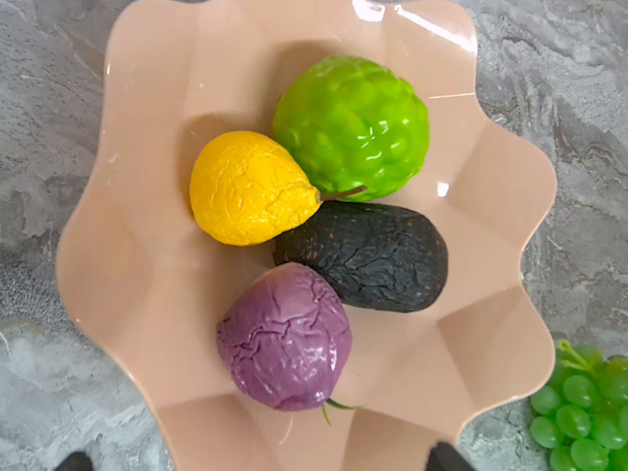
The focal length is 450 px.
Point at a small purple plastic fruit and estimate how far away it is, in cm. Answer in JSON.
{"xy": [283, 329], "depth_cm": 17.9}
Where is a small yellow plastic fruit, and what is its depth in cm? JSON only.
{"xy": [252, 193], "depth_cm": 19.5}
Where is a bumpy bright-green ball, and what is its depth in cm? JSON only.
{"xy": [350, 123], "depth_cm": 19.6}
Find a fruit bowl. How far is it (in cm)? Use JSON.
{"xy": [202, 64], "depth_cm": 21.9}
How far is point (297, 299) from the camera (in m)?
0.184
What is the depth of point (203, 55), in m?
0.216
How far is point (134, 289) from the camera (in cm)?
18.7
